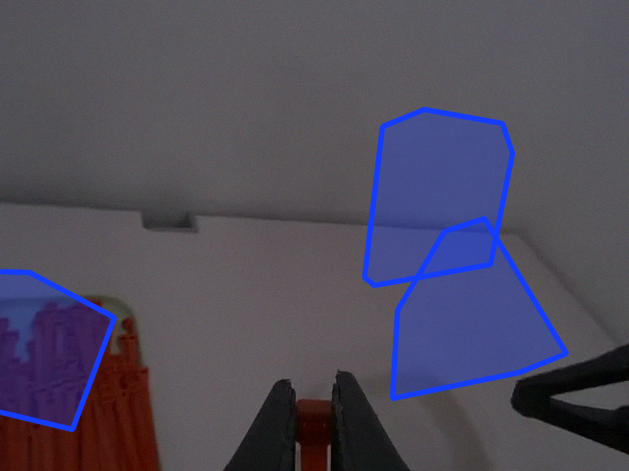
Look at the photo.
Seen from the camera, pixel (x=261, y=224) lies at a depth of 59.1 cm.
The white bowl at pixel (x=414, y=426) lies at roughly 45.6 cm from the camera.
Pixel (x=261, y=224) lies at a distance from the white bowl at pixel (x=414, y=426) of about 31.6 cm.
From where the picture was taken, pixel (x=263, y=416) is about 7.3 cm away.
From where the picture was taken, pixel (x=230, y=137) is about 50.5 cm away.
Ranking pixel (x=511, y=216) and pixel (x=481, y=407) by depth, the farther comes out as pixel (x=511, y=216).
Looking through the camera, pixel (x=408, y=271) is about 67.4 cm away.
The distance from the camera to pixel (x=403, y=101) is 57.5 cm.
